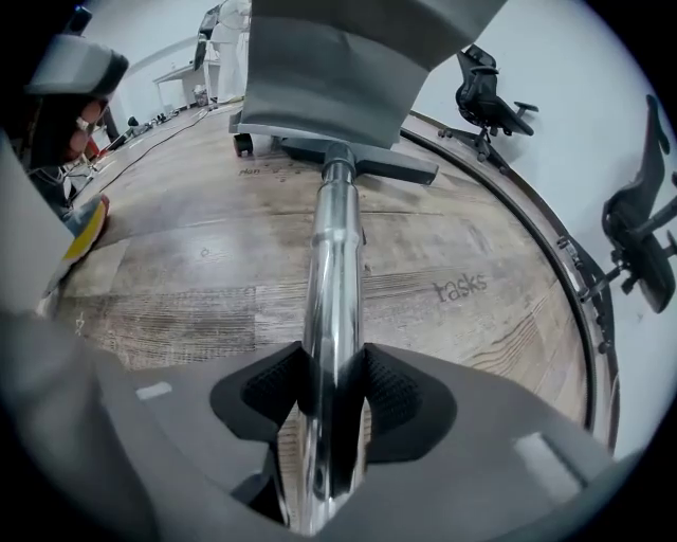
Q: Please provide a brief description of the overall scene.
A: A gripper holds a shiny metal tube in an indoor room with wood-patterned flooring and pale walls. The tube leads to a dark, flat head resting on the floor, and a large grey panel stands behind it. Black office chairs appear on the right, while a white table and assorted clutter are visible toward the back left.
Q: Between the metal wand tube near (333, 244) and the surface at (223, 253), which is at greater depth?
A: surface at (223, 253)
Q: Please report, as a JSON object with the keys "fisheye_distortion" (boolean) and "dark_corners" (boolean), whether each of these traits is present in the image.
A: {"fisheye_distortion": true, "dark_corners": true}
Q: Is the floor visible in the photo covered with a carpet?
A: No, it is not.
